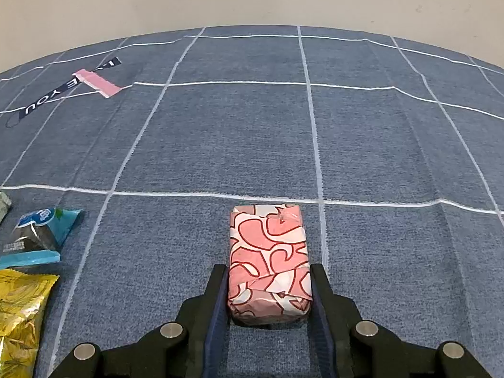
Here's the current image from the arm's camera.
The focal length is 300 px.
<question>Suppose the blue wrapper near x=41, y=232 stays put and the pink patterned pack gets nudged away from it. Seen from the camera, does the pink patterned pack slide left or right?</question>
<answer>right</answer>
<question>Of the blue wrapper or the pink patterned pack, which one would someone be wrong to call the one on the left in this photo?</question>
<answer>the pink patterned pack</answer>
